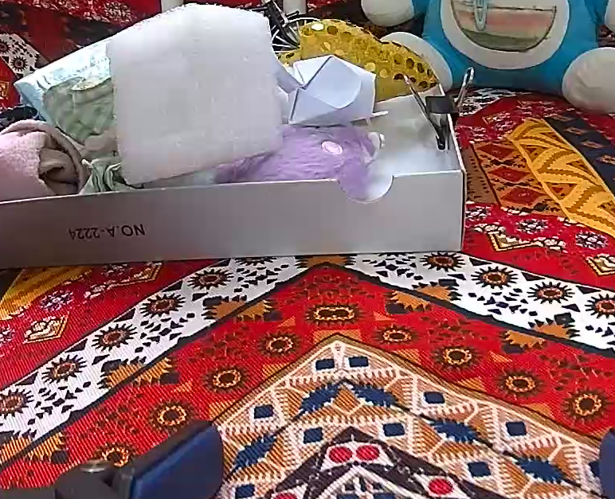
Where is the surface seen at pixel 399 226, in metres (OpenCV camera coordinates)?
(0.036, -0.009, 0.230)

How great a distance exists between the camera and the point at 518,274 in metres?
0.219

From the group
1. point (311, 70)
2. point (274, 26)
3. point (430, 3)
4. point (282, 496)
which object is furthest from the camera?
point (274, 26)

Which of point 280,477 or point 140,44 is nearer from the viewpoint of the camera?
point 280,477

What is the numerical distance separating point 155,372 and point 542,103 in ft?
1.129

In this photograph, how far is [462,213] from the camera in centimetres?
22.7

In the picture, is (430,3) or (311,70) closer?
(311,70)

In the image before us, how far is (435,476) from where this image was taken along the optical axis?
0.142 metres

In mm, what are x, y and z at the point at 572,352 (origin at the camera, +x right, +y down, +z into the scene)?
(85, 33, 177)

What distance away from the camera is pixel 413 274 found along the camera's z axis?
224 mm

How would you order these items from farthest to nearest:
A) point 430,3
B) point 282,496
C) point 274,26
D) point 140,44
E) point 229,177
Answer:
point 274,26 → point 430,3 → point 229,177 → point 140,44 → point 282,496

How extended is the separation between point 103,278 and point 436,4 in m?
0.326

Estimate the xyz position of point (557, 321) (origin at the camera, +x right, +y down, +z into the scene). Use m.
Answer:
(0.086, 0.025, 0.192)

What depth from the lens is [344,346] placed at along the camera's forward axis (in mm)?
191

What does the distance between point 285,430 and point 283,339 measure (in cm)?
4.1

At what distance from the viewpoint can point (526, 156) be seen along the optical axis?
31.6 cm

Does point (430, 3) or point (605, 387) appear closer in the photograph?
point (605, 387)

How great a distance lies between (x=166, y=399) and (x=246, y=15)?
0.151 meters

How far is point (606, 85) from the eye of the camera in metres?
0.366

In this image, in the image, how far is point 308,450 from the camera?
0.509ft

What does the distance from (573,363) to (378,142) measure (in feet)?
0.424

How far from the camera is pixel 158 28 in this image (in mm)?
215
